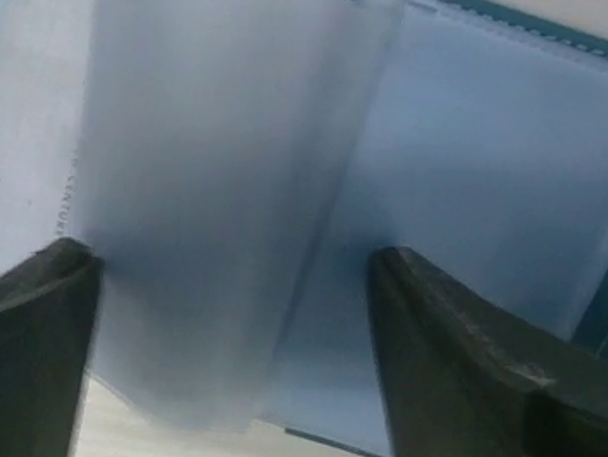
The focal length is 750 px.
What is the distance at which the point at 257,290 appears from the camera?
15.6 centimetres

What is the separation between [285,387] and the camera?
0.559 feet

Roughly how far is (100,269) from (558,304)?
0.313 feet

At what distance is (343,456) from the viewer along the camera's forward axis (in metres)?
0.187

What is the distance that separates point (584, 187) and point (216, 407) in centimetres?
9.4

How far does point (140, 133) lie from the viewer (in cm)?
14.4

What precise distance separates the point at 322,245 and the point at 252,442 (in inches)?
2.44

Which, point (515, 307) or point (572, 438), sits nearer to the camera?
point (572, 438)

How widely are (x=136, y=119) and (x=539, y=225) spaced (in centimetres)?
8.2

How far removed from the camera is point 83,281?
13.8cm

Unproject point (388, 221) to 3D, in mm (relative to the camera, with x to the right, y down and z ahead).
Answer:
(16, -2, 150)

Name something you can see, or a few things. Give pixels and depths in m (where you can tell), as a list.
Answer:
- card holder [538, 152]: 0.146 m
- credit card [19, 143]: 0.150 m
- clear pocket leaf [209, 188]

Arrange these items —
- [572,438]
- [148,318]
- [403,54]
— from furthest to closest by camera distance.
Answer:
[148,318]
[403,54]
[572,438]

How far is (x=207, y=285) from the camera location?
15.5 centimetres

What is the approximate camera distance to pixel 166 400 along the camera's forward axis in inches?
6.78

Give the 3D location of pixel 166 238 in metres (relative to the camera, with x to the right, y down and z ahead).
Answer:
(-0.028, 0.002, 0.151)

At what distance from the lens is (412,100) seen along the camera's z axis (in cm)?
14.1

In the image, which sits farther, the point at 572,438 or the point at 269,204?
the point at 269,204
